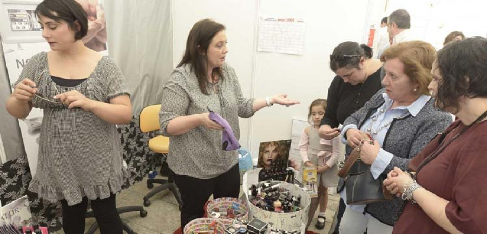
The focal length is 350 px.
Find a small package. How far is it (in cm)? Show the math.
Position in the image: (310, 181)
Edge pixels: (308, 167), (313, 197)
Apparent size = √((313 − 308)² + (197 − 167)²) = 30 px
Physical size ≈ 18.1 cm
Distance = focal length × physical size / apparent size = 350 × 18.1 / 30 = 211.2 cm
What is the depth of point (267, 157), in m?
1.753
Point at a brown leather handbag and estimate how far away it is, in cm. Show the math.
Position in the image: (362, 181)
Edge pixels: (349, 155), (373, 202)
Apparent size = √((373 − 349)² + (202 − 155)²) = 53 px
Physical size ≈ 22.7 cm
Distance = focal length × physical size / apparent size = 350 × 22.7 / 53 = 149.9 cm
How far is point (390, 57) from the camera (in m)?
1.461
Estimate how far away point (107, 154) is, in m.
1.663
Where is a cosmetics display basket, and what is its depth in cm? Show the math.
Position in the image: (225, 207)
Edge pixels: (204, 207), (248, 211)
Apparent size = √((248 − 204)² + (211 − 207)²) = 44 px
Physical size ≈ 20.4 cm
Distance = focal length × physical size / apparent size = 350 × 20.4 / 44 = 162.3 cm
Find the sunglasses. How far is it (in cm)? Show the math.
Position in the image: (342, 57)
Edge pixels: (329, 57), (361, 56)
Apparent size = √((361 − 329)² + (57 − 56)²) = 32 px
Physical size ≈ 16.7 cm
Distance = focal length × physical size / apparent size = 350 × 16.7 / 32 = 182.7 cm
